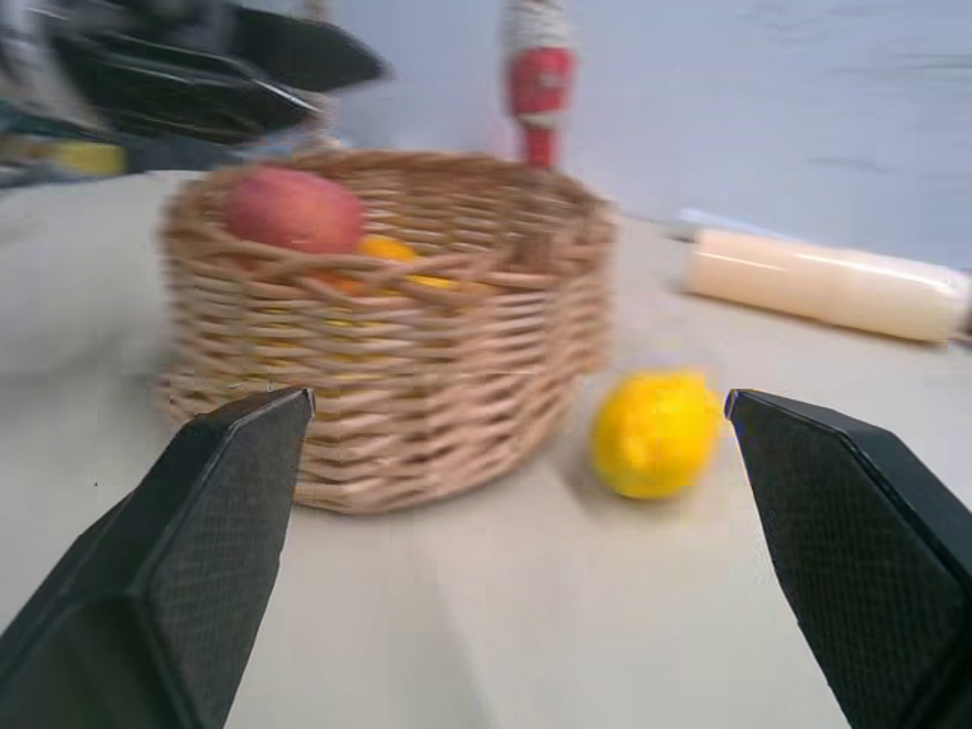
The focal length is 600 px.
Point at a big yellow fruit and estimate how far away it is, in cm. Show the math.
Location: (656, 426)
Endpoints: (654, 374), (654, 497)
Size in pixels = 497 - 374 = 123 px
True size ≈ 5.2 cm
Depth = focal length · true size / size in pixels = 600 · 5.2 / 123 = 25.4 cm
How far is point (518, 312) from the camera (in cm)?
20.8
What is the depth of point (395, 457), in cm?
21.6
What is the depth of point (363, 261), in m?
0.183
